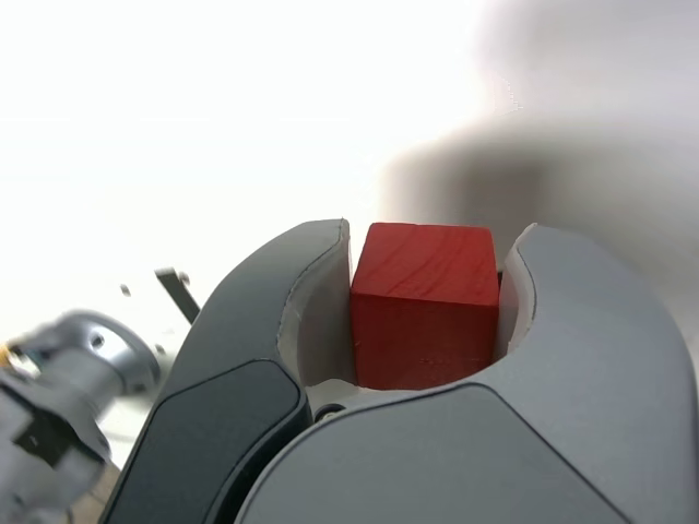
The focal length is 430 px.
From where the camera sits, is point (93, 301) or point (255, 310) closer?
point (255, 310)

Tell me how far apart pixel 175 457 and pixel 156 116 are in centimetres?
22.9

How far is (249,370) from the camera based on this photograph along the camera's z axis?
0.07 m

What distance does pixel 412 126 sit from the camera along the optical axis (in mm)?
211

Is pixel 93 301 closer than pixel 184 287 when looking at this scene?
No

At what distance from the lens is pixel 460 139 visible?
20.9 centimetres

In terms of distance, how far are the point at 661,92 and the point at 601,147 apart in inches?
1.17

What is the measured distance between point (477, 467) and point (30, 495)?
15.00 inches

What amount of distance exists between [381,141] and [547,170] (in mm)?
83

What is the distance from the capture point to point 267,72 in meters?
0.21

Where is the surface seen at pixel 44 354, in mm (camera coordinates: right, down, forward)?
(-261, 79, 364)

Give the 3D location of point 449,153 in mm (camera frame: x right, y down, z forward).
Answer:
(52, -55, 214)

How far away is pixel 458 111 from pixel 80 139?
0.755 ft

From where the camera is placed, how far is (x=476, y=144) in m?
0.21

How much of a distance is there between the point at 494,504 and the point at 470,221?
7.78 inches

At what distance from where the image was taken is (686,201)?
20.0 cm

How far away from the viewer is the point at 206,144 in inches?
9.69

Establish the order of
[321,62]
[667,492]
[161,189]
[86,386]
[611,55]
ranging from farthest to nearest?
[86,386] > [161,189] > [321,62] > [611,55] > [667,492]

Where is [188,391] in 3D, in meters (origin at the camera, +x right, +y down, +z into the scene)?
(-0.027, 0.022, 0.072)

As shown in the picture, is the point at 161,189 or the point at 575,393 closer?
the point at 575,393

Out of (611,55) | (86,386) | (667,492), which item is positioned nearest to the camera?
(667,492)

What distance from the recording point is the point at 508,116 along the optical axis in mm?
198

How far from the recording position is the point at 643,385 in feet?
0.20
